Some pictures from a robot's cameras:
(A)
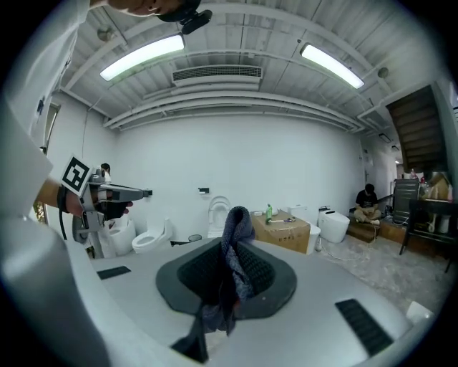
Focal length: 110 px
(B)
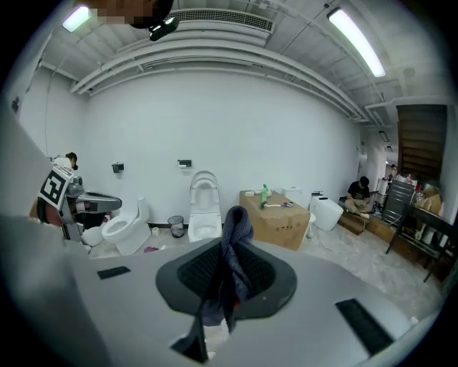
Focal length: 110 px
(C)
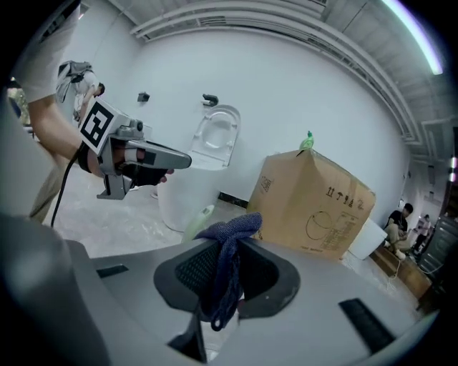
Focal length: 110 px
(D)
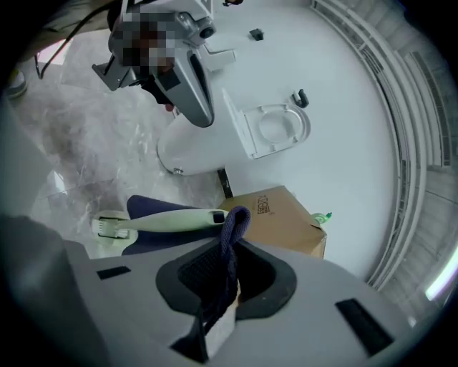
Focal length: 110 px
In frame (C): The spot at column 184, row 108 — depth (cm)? roughly 112 cm
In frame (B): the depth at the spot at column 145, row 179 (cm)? roughly 140 cm
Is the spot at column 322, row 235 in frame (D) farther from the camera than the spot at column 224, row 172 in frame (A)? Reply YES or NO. NO
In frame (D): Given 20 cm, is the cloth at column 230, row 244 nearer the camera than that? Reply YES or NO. YES
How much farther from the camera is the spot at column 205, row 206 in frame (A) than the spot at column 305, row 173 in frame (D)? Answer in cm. 89 cm
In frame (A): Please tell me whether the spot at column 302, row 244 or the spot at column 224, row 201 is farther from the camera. the spot at column 224, row 201
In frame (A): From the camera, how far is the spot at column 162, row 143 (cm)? roughly 184 cm
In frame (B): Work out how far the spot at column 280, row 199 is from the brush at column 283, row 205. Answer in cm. roughly 20 cm
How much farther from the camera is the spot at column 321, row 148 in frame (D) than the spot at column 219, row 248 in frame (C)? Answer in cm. 77 cm
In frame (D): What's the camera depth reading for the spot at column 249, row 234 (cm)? roughly 47 cm
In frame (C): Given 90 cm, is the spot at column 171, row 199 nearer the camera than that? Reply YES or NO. YES
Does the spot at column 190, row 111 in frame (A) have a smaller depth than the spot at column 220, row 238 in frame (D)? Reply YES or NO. NO
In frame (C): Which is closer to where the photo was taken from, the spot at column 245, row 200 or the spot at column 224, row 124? the spot at column 224, row 124
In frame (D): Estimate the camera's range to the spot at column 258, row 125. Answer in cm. roughly 71 cm
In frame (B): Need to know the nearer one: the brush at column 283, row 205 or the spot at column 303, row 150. the brush at column 283, row 205
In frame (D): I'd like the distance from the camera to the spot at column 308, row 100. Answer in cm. roughly 74 cm
